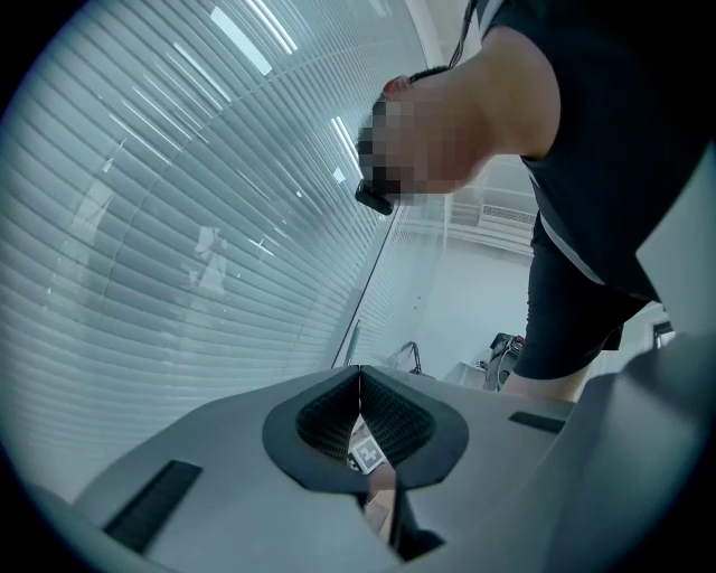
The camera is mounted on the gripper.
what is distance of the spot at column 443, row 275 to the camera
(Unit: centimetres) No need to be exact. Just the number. 258
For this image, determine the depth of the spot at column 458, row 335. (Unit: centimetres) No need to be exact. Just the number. 224
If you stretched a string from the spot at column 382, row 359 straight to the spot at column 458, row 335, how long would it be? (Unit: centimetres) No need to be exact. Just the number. 179
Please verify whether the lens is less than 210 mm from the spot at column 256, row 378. no
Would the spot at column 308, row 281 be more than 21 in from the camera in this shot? no
